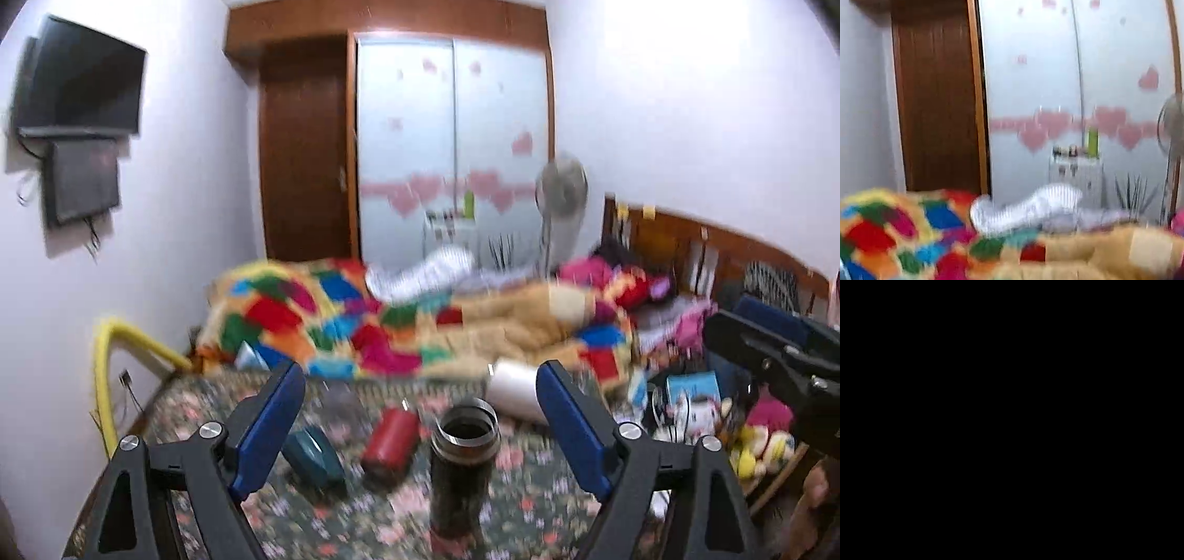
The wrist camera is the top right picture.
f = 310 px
The spot at (872, 109) or the spot at (974, 17): which one is nearer the camera? The spot at (974, 17)
In this photo, does the spot at (931, 174) lie less than 7 metres from the point the shot was taken from? Yes
Of the spot at (1138, 4) and the spot at (1173, 98), which one is farther from the camera? The spot at (1138, 4)
